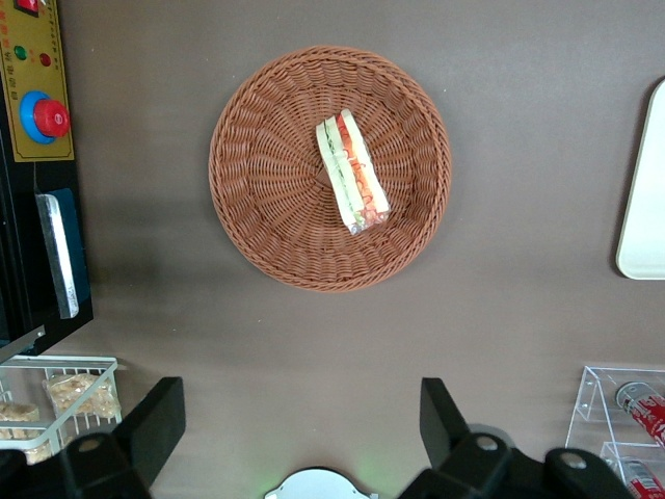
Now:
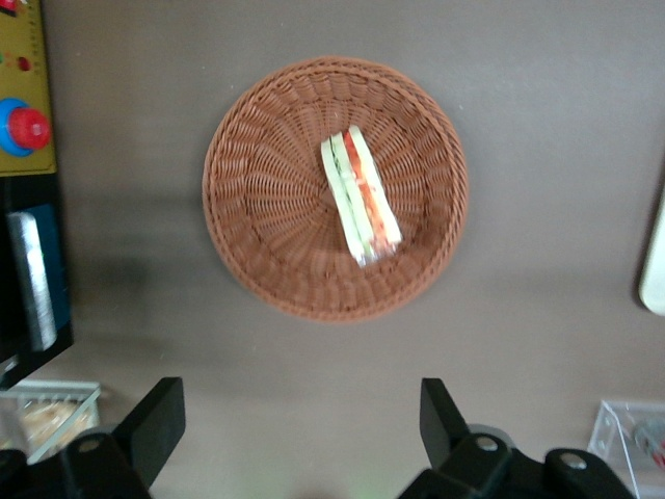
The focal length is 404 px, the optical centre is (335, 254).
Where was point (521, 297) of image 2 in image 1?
[505, 267]
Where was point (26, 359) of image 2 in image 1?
[53, 328]
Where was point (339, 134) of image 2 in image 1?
[332, 117]
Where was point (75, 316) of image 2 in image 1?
[94, 293]
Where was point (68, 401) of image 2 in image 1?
[89, 373]
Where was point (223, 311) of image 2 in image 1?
[230, 286]
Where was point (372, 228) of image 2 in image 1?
[362, 200]
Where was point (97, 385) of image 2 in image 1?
[114, 359]
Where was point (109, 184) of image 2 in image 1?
[123, 170]
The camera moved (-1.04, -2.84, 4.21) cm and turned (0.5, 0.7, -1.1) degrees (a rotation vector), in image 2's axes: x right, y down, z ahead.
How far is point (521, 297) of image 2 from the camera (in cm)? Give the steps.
Same point in image 1: (505, 267)
Lens distortion: small
Without the rotation = (505, 267) rotated by (-0.5, -0.7, 1.1) degrees = (499, 274)
Shift in y = 274 − 297 = -23 px
Pixels from centre = 274 − 254 = 20 px
Depth = (focal length × move down − pixels from centre × move ahead) / shift = (404 × (-2.84) − 20 × 4.21) / (-23) = (-1147.36 − 84.2) / (-23) = -1231.56 / (-23) = 53.5 cm
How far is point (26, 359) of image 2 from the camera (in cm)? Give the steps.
Same point in image 1: (53, 328)
Lens distortion: small
Without the rotation = (53, 328) rotated by (-0.5, -0.7, 1.1) degrees = (44, 327)
Shift in y = 327 − 359 = -32 px
Pixels from centre = 327 − 254 = 73 px
Depth = (focal length × move down − pixels from centre × move ahead) / shift = (404 × (-2.84) − 73 × 4.21) / (-32) = (-1147.36 − 307.33) / (-32) = -1454.69 / (-32) = 45.5 cm
